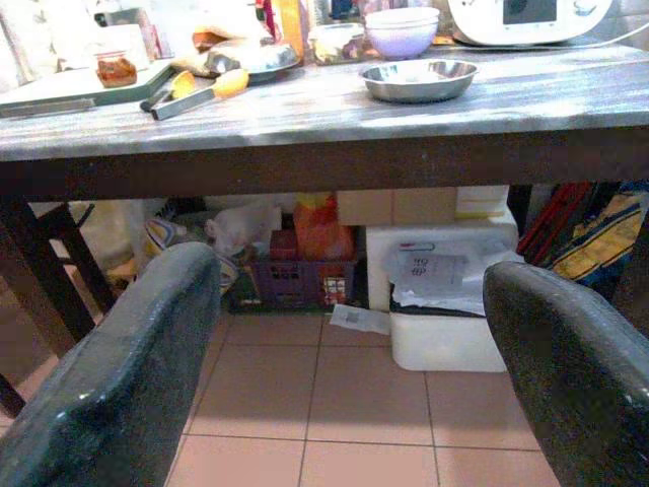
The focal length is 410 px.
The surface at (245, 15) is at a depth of 0.810 meters.
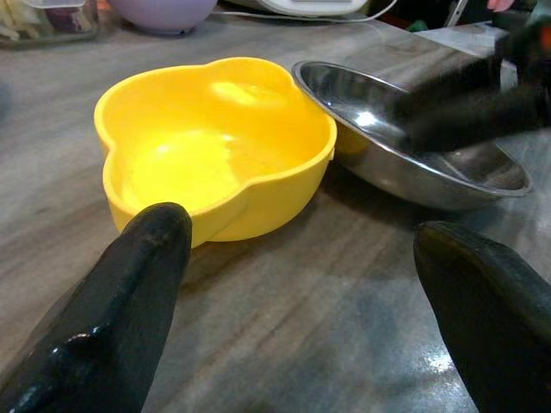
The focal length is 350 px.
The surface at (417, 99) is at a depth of 0.266 meters.
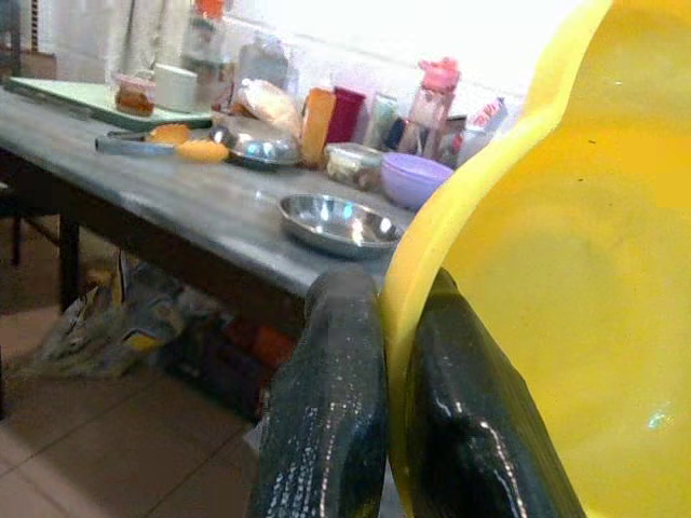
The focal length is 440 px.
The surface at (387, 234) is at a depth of 0.534 meters.
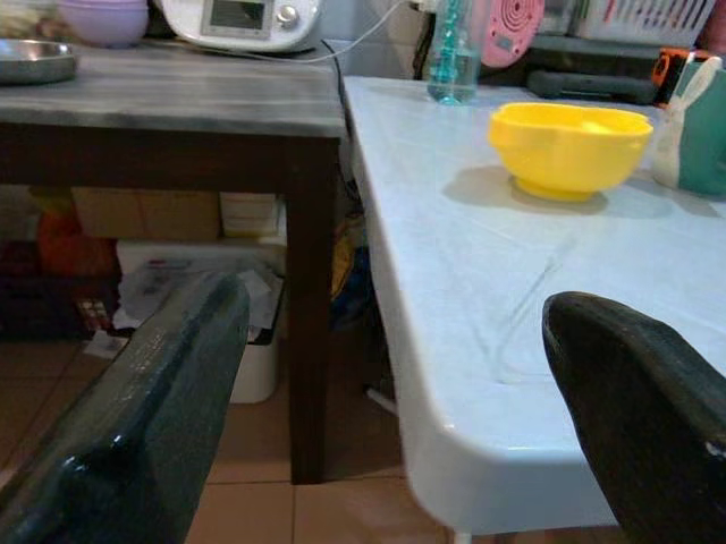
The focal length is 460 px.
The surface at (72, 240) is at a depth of 1.067 meters.
